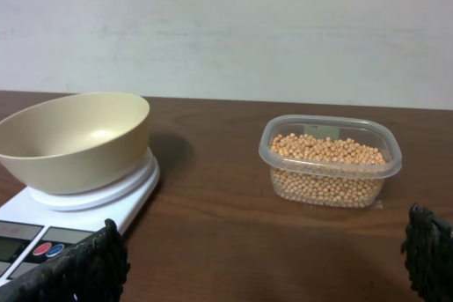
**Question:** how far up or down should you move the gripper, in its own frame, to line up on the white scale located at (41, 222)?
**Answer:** Shift 13.2 centimetres down.

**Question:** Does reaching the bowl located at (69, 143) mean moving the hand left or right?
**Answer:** Left!

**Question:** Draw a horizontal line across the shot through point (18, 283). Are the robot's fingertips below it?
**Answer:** Nope.

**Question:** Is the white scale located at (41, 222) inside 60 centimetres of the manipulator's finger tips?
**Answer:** yep

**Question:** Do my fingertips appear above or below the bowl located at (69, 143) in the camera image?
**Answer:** In the camera image, the fingertips are below the bowl located at (69, 143).

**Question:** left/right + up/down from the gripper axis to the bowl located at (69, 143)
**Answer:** Move the gripper 25.9 centimetres left and 9.3 centimetres down.

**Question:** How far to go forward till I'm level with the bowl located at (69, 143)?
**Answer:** Around 27.8 centimetres to go.

